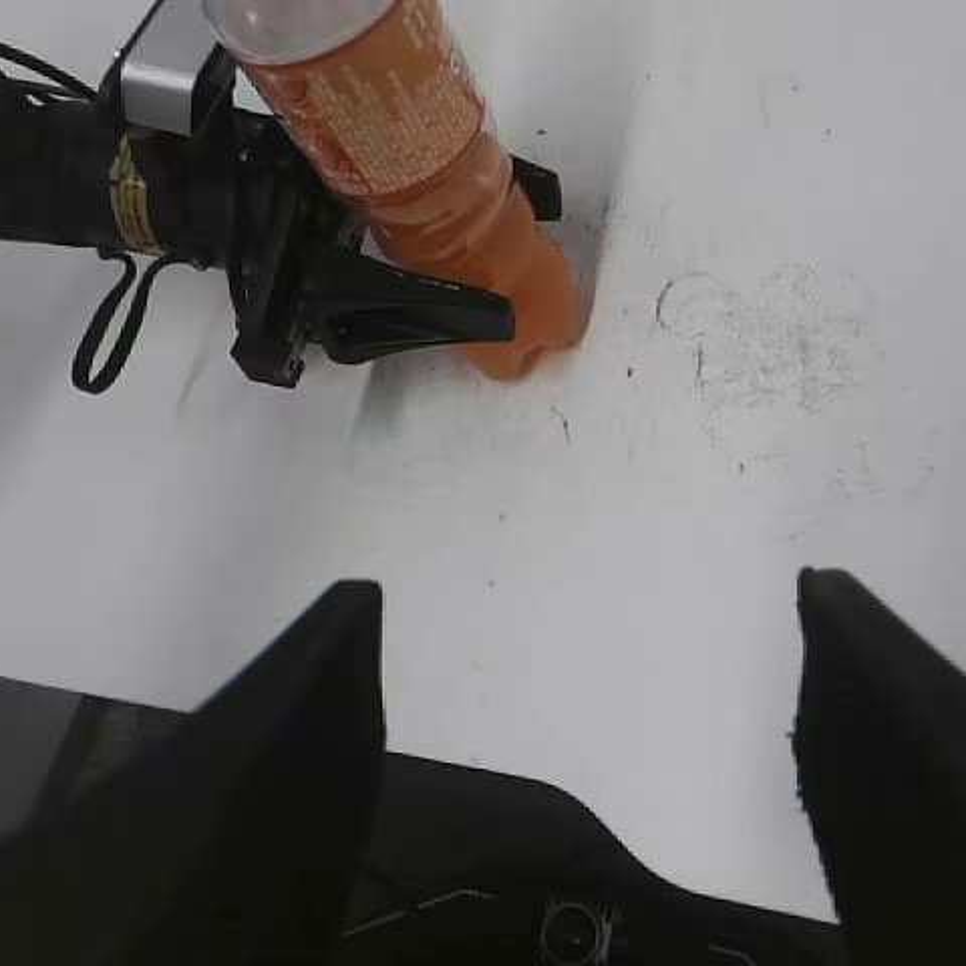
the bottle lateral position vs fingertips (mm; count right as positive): -49
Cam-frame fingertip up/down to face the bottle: up
